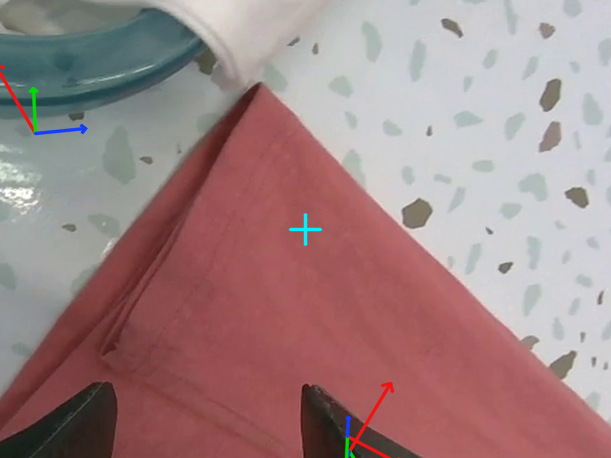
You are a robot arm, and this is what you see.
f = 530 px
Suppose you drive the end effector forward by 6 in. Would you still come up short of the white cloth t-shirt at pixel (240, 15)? no
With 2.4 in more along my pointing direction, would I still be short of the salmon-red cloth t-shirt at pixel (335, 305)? yes
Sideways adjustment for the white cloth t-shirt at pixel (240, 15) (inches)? 0.4 in right
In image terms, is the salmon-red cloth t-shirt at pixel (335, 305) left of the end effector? no
